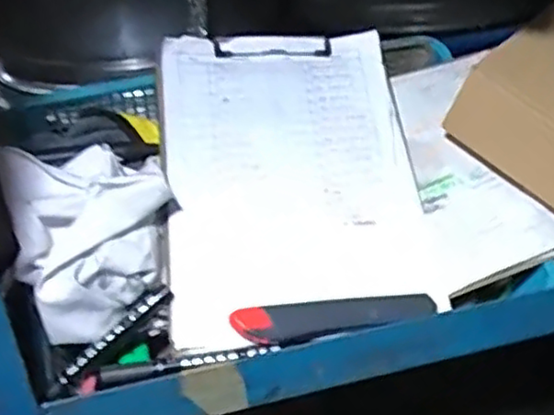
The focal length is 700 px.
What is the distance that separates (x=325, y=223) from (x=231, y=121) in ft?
0.420

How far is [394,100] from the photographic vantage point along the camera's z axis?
26.54 inches

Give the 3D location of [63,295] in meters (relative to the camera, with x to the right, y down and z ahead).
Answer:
(-0.161, 0.066, 0.524)

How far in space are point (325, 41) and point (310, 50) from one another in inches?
0.87

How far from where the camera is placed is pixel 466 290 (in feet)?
1.929

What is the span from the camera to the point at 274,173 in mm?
615

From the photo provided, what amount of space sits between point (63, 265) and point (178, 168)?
13.8 cm

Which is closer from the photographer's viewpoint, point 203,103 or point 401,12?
point 203,103

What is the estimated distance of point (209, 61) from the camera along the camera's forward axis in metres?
0.659

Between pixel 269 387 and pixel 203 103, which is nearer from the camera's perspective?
pixel 269 387

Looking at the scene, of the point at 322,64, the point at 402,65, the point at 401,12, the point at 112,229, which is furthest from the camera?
the point at 401,12

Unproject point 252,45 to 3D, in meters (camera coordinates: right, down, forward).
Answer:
(-0.024, -0.158, 0.682)

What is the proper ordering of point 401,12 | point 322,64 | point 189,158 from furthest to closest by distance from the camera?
point 401,12, point 322,64, point 189,158

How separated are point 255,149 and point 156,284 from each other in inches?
6.02

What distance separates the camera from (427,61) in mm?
744

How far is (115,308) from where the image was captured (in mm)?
546

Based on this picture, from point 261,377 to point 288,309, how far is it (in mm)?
55

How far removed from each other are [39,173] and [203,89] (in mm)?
164

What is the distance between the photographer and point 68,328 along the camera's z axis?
535mm

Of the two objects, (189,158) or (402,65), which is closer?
(189,158)

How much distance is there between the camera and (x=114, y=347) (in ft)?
1.773

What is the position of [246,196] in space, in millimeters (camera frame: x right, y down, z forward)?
(-26, -10, 598)

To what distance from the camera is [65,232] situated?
54.0 centimetres
